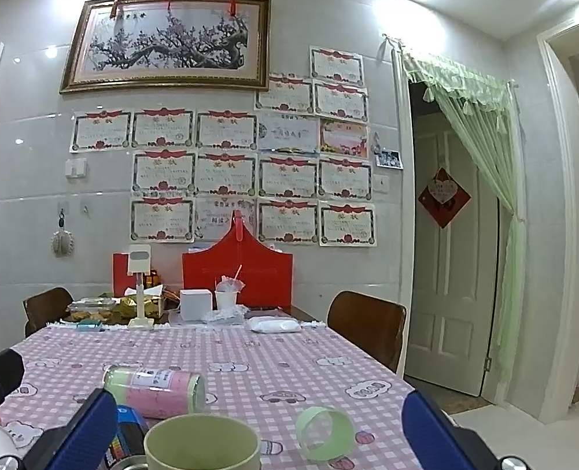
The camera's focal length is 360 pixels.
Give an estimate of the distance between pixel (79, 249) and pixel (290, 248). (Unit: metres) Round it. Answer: It's about 0.94 metres.
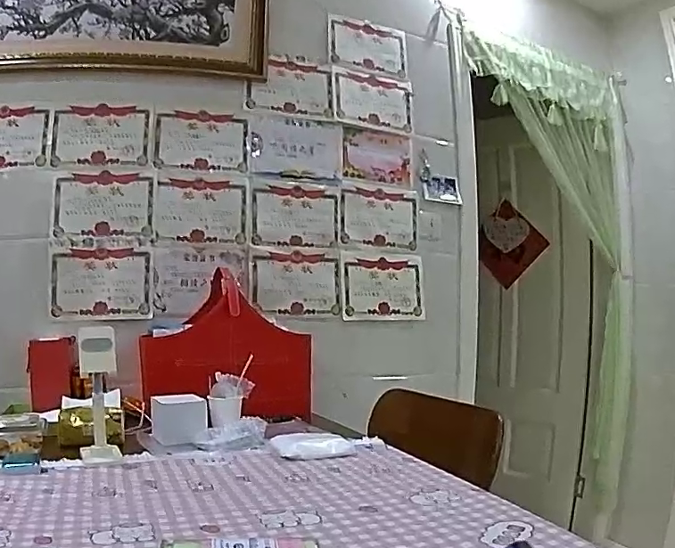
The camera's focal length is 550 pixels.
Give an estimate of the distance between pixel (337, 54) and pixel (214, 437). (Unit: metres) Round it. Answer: It's about 1.29 metres.
